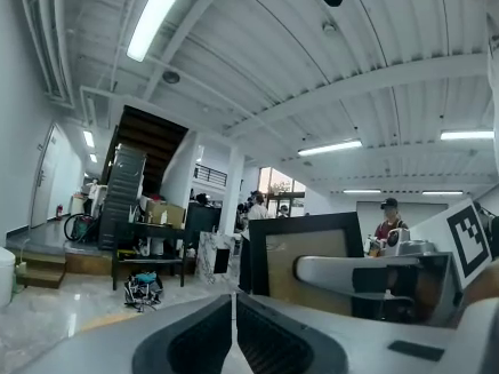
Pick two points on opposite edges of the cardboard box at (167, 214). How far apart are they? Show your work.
Physical span ≈ 59.1 cm
Edges: (146, 210), (183, 218)
Apparent span = √((183 - 146)² + (218 - 210)²) = 38 px
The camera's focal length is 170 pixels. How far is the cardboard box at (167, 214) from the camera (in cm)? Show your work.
Distance from the camera = focal length × physical span / apparent span = 170 × 59.1 / 38 = 264.4 cm
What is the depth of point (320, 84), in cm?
171.5
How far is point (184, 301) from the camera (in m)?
1.89
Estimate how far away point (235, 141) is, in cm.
344.2
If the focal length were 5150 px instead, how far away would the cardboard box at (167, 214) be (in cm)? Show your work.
Distance from the camera = focal length × physical span / apparent span = 5150 × 59.1 / 38 = 8009.6 cm
